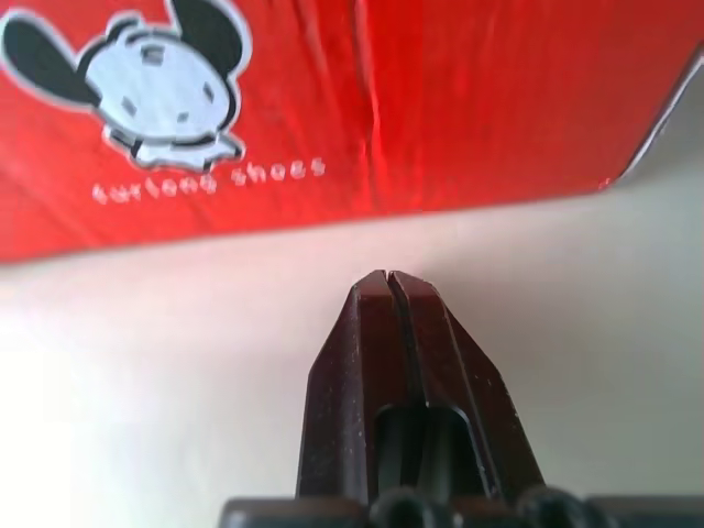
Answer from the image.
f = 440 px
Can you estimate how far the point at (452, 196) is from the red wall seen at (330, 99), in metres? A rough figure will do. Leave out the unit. 0.04
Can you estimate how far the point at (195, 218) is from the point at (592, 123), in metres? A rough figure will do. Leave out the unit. 0.10
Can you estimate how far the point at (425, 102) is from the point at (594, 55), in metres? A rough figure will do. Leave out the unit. 0.03
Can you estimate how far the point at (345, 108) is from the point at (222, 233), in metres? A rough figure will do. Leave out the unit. 0.05
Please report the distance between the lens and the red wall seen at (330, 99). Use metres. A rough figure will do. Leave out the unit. 0.09
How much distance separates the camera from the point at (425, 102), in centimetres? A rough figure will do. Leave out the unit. 9
